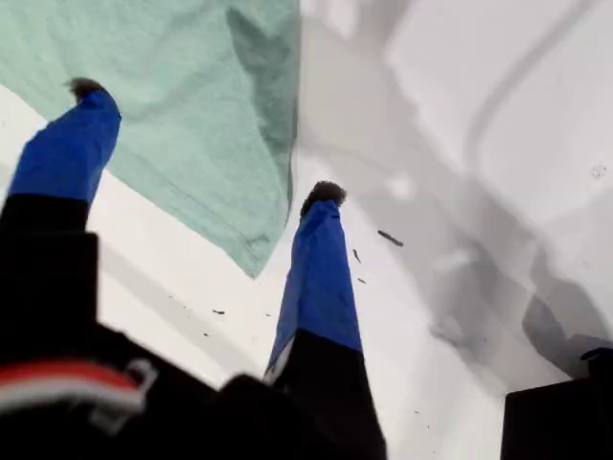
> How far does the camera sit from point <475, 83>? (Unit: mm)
172 millimeters
